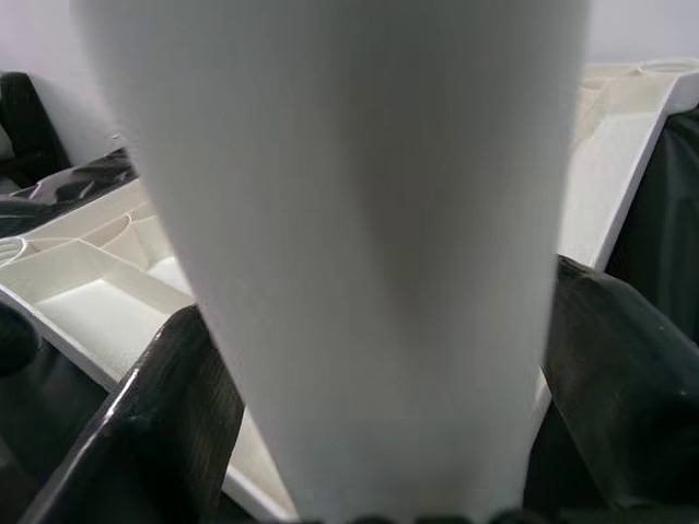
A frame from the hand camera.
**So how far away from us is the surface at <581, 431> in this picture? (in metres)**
I'd say 0.070 metres.

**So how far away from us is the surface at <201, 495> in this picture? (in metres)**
I'd say 0.063 metres.

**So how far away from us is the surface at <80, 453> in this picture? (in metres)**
I'd say 0.056 metres.

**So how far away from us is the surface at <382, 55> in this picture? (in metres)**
I'd say 0.054 metres.

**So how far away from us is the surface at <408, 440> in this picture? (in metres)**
I'd say 0.062 metres.

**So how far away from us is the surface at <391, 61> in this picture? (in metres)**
I'd say 0.054 metres.

